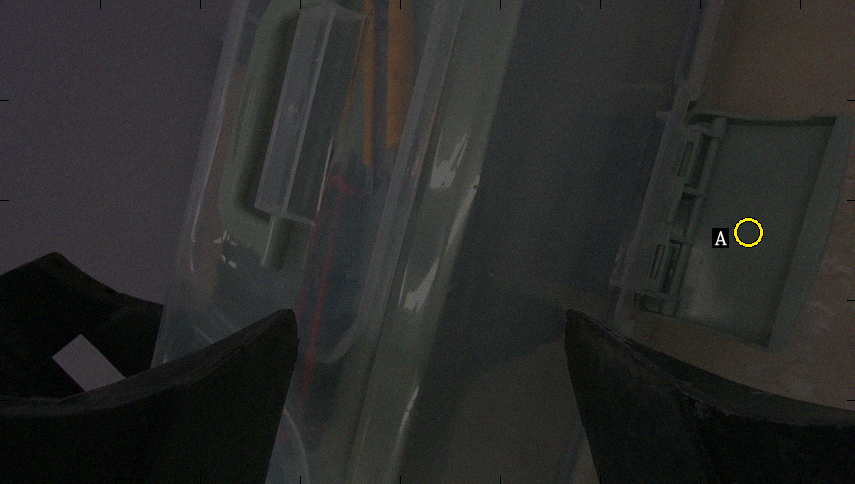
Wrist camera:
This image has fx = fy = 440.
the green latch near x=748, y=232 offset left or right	125 mm right
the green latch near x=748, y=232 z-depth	171 mm
